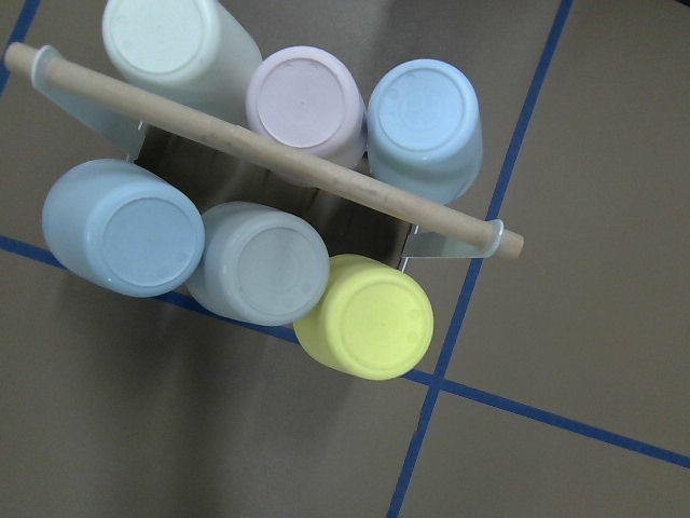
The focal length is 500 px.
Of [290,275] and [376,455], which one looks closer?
[290,275]

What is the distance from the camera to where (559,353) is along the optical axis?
43.9cm

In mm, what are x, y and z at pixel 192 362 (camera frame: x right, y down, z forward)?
(-121, 82, 392)

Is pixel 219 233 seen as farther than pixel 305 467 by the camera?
No

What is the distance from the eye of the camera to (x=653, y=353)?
1.486 feet

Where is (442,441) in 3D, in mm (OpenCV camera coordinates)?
(82, 156, 423)

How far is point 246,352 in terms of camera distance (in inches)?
15.70

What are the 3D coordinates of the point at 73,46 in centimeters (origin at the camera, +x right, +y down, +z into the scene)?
(-20.9, -16.1, 38.1)

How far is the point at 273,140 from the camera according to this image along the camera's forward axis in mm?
231

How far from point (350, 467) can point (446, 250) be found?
0.213 metres

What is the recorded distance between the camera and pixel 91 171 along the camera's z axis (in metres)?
0.267

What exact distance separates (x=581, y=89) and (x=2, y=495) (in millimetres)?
575

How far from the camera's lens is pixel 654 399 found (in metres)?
0.452

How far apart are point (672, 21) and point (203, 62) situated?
0.445 m

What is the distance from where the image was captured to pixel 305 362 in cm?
40.6

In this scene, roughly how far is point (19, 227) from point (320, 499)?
0.316m

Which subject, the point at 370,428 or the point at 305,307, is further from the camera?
the point at 370,428

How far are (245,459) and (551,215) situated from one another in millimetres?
330

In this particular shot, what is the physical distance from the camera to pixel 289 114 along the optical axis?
0.806 ft

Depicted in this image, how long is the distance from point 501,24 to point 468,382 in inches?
12.24

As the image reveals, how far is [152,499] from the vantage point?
387 mm
